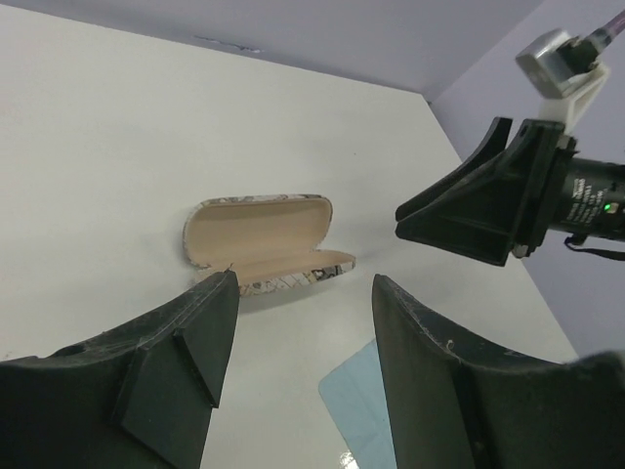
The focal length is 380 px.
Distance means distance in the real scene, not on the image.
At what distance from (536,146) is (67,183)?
346mm

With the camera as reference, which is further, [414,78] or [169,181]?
[414,78]

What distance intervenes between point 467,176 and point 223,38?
398mm

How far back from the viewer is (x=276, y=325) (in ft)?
1.15

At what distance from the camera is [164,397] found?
7.9cm

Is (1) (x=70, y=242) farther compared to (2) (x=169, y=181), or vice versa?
(2) (x=169, y=181)

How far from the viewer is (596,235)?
0.892ft

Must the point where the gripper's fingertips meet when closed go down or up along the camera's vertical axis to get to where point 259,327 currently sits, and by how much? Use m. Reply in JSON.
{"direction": "down", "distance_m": 0.063}

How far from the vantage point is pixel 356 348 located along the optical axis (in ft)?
1.27

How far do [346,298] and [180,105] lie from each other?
0.899 feet

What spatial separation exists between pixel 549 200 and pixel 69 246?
0.34m

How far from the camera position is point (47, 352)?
0.800ft

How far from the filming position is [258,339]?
0.33 m

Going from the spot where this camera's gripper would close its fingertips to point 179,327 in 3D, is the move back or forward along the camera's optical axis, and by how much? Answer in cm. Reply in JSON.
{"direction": "back", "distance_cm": 6.1}

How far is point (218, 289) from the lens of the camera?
0.12 m

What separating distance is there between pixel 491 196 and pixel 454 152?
1.735 ft

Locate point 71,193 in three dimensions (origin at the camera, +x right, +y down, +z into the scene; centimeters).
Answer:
(-19.4, -3.5, 30.0)

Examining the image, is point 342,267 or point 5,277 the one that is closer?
point 5,277

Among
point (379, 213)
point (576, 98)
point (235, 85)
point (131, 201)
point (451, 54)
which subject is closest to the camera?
point (576, 98)

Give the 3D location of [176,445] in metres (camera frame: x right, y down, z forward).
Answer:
(-0.032, 0.047, 0.086)

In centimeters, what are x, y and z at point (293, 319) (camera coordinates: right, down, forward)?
(-2.2, 7.7, 36.2)

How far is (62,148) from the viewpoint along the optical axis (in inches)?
12.33

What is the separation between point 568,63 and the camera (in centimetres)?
24.2

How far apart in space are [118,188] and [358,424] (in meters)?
0.30

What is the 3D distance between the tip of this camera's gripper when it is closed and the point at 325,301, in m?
0.25

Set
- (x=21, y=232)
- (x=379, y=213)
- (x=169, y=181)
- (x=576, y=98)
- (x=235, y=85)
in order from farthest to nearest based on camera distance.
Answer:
1. (x=379, y=213)
2. (x=235, y=85)
3. (x=169, y=181)
4. (x=21, y=232)
5. (x=576, y=98)

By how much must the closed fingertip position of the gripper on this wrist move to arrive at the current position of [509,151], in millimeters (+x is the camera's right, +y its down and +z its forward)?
(136, -75, 109)
